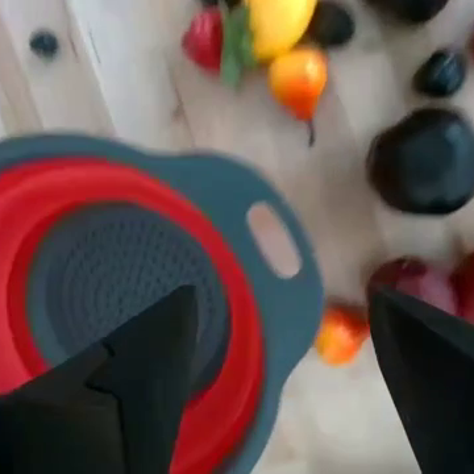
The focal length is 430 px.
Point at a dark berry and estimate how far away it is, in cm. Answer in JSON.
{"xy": [440, 77], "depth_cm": 21.3}
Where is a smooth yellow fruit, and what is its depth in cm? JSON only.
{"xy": [282, 37], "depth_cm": 21.5}
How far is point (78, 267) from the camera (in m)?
0.27
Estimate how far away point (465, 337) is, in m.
0.07
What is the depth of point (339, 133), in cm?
24.1
